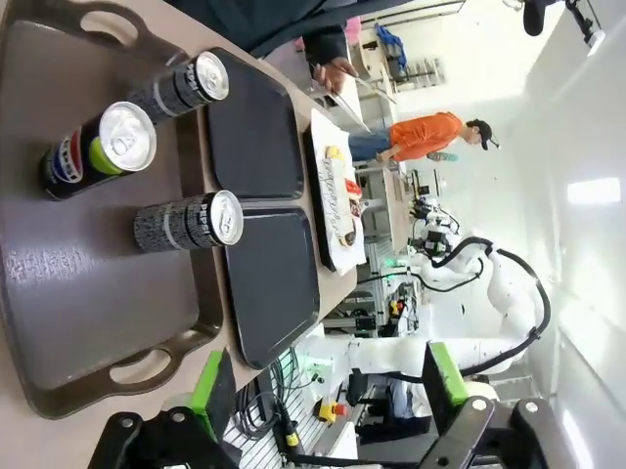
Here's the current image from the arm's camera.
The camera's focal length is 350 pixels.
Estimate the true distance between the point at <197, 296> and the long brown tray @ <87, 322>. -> approximately 0.170 m
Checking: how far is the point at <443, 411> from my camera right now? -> approximately 0.098 m
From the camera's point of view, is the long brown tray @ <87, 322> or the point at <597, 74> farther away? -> the point at <597, 74>
